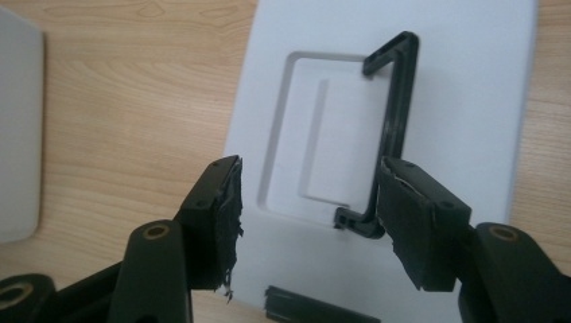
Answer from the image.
Find a black handle. Give the pixel, then the depth in mm.
Answer:
x=393, y=127, 142 millimeters
Tell me which of the surface at x=146, y=121 and the lid at x=465, y=101 is more distant from the lens.
Answer:
surface at x=146, y=121
